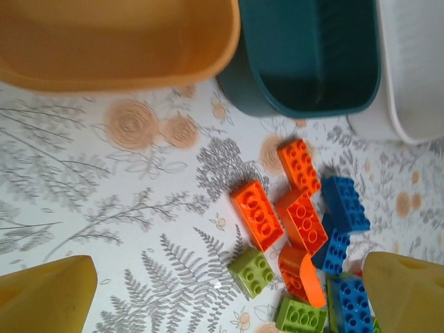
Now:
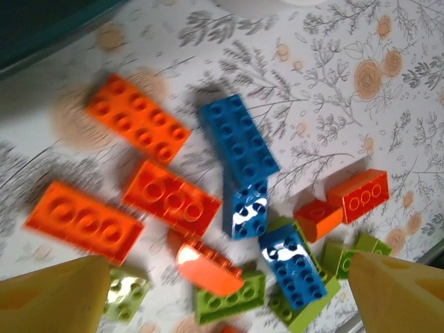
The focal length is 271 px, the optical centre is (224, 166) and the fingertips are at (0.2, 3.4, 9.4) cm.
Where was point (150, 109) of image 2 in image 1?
[309, 165]
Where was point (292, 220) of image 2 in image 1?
[352, 275]
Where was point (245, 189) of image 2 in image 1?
[340, 237]
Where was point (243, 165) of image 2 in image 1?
[353, 217]
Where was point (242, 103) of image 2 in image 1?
[353, 183]
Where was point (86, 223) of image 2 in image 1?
[257, 214]
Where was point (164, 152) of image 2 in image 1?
[307, 192]
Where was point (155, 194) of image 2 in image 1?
[300, 214]
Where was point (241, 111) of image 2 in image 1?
[352, 187]
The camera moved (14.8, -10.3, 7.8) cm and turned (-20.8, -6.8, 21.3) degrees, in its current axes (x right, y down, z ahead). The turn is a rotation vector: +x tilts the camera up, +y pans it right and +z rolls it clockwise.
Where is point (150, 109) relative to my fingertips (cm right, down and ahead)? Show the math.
In image 1: (309, 165)
Lens distortion: small
With the camera's turn undone = (309, 165) rotated by (20.8, 6.8, -21.3) degrees = (329, 18)
Shift in x = 329 - 150 = 179 px
Pixels from centre = 329 - 224 = 105 px
Depth = (focal length * move right - pixels from centre * move ahead) / shift = (271 * 14.8 - 105 * 7.8) / 179 = (4010.8 - 819) / 179 = 3191.8 / 179 = 17.8 cm
Right of the camera = (x - centre x) * depth / focal length = (150 - 224) * 17.8 / 271 = -4.9 cm
Down from the camera = (y - centre y) * depth / focal length = (109 - 166) * 17.8 / 271 = -3.7 cm
From the fingertips = (right, down, depth) - fingertips = (-4.9, -3.7, 17.8) - (0.2, 3.4, 9.4) = (-5.1, -7.1, 8.4) cm
Would closing now pinch that exact spot? no
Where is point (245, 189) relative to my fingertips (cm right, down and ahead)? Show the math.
In image 1: (340, 237)
Lens distortion: small
With the camera's turn undone = (340, 237) rotated by (20.8, 6.8, -21.3) degrees = (381, 84)
Shift in x = 381 - 245 = 136 px
Pixels from centre = 381 - 224 = 157 px
Depth = (focal length * move right - pixels from centre * move ahead) / shift = (271 * 14.8 - 157 * 7.8) / 136 = (4010.8 - 1224.6) / 136 = 2786.2 / 136 = 20.5 cm
Right of the camera = (x - centre x) * depth / focal length = (245 - 224) * 20.5 / 271 = 1.6 cm
Down from the camera = (y - centre y) * depth / focal length = (189 - 166) * 20.5 / 271 = 1.7 cm
From the fingertips = (right, down, depth) - fingertips = (1.6, 1.7, 20.5) - (0.2, 3.4, 9.4) = (1.4, -1.7, 11.1) cm
Would closing now pinch that exact spot? no
